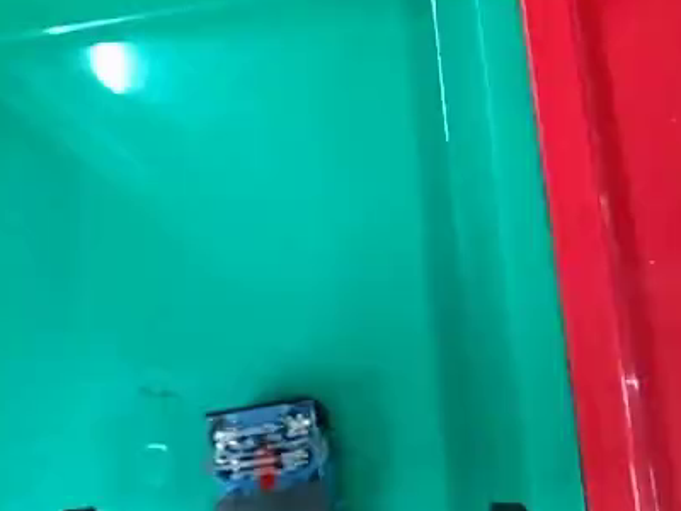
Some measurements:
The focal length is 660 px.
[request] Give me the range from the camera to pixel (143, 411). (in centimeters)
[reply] 22.4
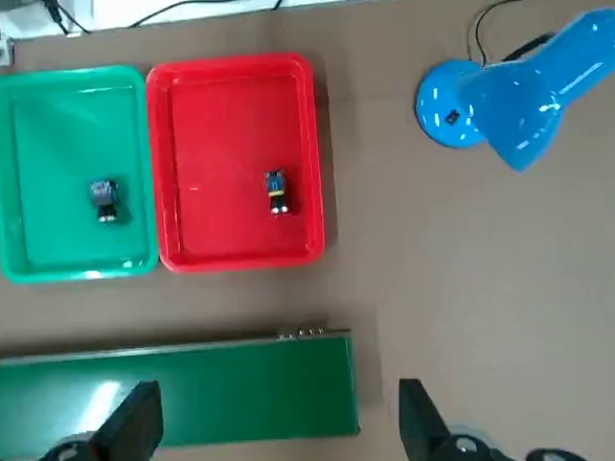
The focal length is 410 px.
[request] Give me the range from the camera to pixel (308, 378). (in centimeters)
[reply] 59.9
